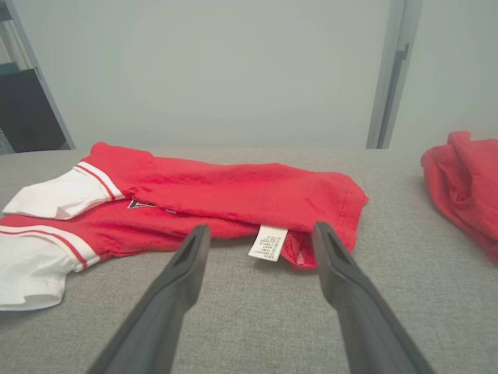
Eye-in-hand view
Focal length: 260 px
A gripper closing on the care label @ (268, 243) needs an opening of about 1 in.
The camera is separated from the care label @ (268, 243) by 8 in.
